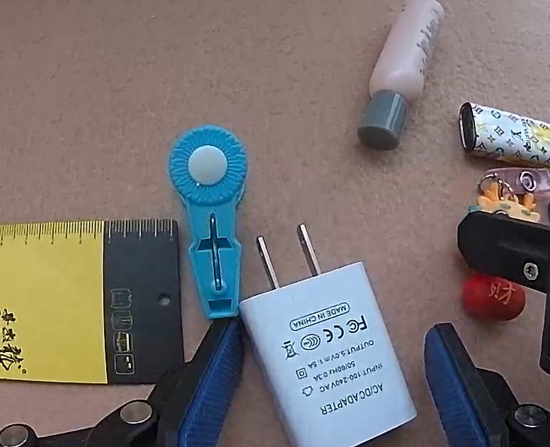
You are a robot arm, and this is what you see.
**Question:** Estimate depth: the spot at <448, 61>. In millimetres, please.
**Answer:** 171

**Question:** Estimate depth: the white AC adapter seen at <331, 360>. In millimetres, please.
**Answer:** 107

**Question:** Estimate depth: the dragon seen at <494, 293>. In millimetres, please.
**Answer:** 125

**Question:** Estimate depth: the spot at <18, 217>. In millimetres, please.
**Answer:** 129

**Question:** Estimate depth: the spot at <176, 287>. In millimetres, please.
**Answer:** 128

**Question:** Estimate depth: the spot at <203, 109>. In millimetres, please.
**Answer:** 148

